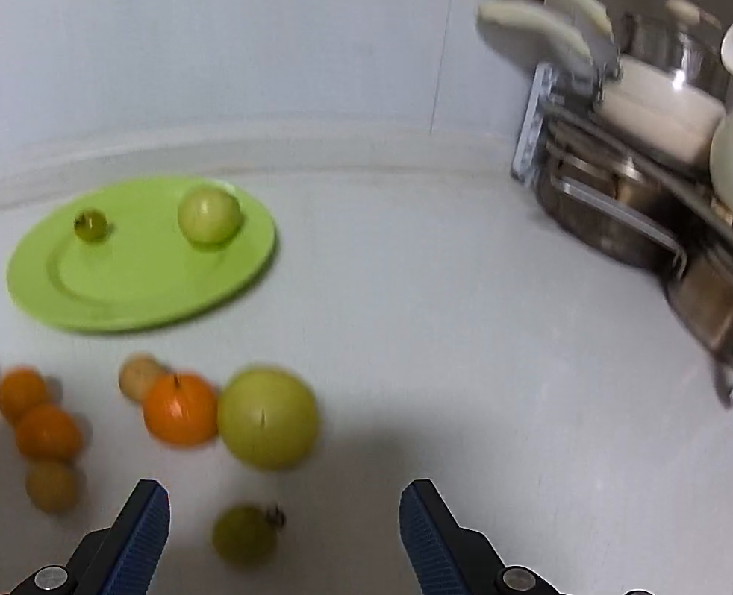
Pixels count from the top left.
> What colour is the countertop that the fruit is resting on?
The countertop is white.
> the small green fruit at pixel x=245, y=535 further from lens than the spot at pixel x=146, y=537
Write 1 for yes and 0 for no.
1
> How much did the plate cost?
I can't tell from the photo how much the plate cost.
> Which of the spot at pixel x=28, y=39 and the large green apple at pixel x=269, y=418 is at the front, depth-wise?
the large green apple at pixel x=269, y=418
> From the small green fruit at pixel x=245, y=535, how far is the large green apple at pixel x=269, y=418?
2.1 in
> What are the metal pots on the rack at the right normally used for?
They are normally used for cooking food on a stove.
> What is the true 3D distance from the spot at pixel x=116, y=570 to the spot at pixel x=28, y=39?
19.5 in
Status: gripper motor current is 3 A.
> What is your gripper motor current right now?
My gripper motor current is 3 A.
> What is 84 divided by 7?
84 divided by 7 is 12.
